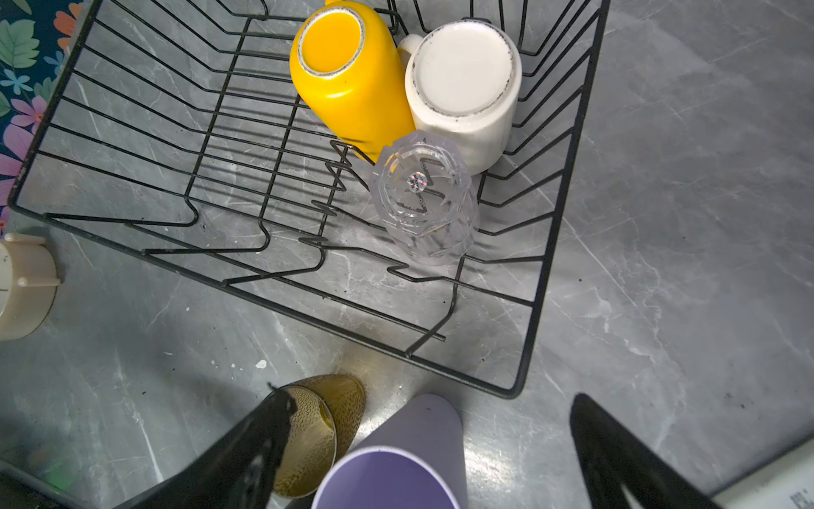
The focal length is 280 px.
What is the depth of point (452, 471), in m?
0.16
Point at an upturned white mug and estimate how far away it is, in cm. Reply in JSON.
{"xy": [462, 84], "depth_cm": 19.5}
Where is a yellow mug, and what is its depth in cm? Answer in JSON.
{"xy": [348, 84], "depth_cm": 19.5}
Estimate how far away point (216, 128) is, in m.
0.37
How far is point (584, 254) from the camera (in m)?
0.27
